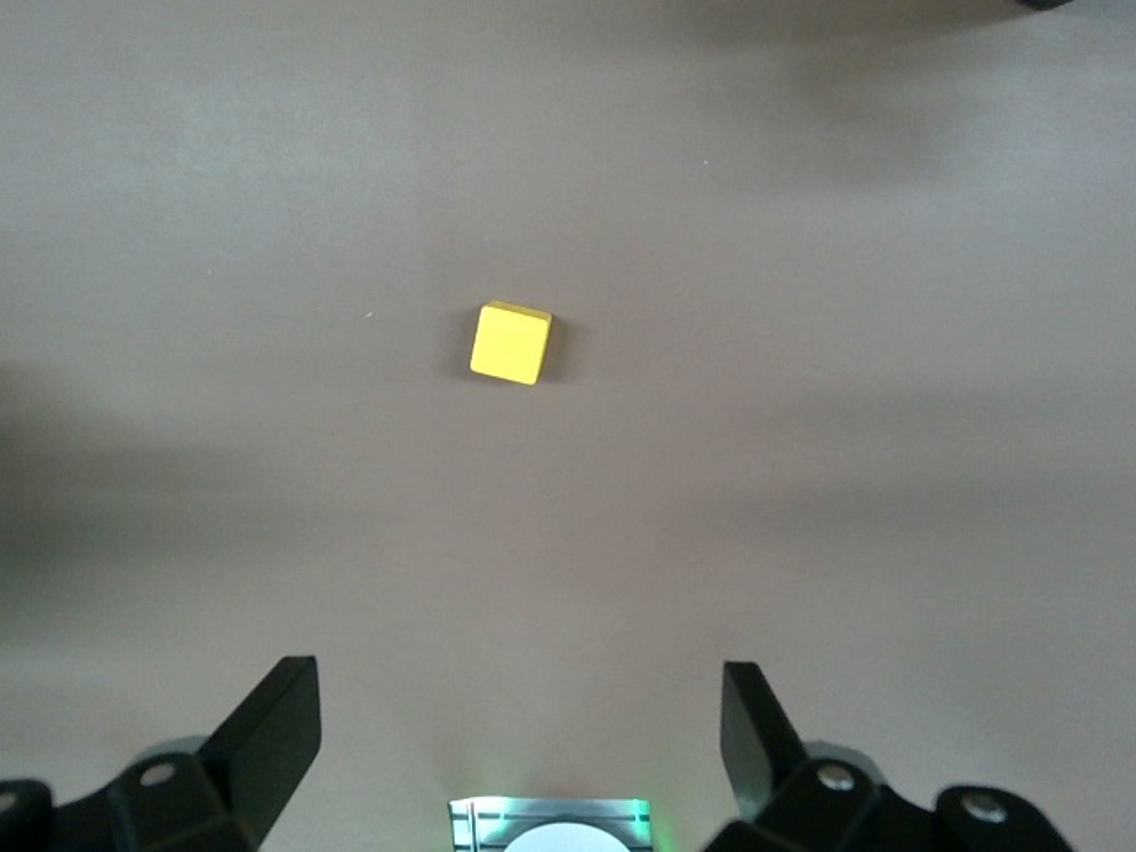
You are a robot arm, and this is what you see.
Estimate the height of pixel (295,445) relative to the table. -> Measured up from the table, pixel (295,445) is at 0 mm.
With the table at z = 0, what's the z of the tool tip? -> The tool tip's height over the table is 409 mm.
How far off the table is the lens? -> The lens's height over the table is 550 mm.
